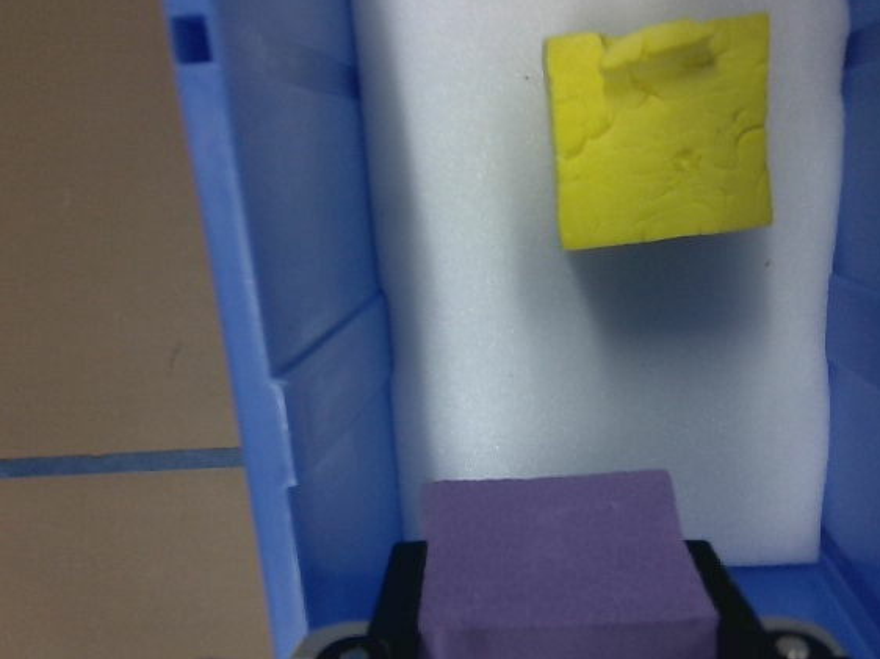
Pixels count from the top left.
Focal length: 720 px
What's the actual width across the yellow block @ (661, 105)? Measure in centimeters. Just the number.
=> 5.9
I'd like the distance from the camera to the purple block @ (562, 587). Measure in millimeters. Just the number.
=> 132
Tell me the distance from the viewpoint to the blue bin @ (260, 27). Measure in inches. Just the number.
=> 7.3
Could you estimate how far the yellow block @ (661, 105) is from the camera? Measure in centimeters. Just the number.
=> 20.3
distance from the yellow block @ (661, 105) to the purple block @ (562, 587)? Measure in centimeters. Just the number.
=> 13.5
